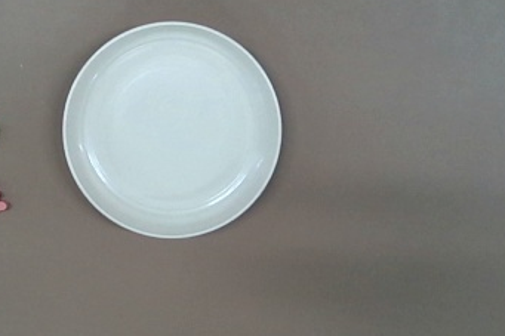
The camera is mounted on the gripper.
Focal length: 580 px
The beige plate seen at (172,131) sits 538mm from the camera.
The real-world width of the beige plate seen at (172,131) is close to 199mm.
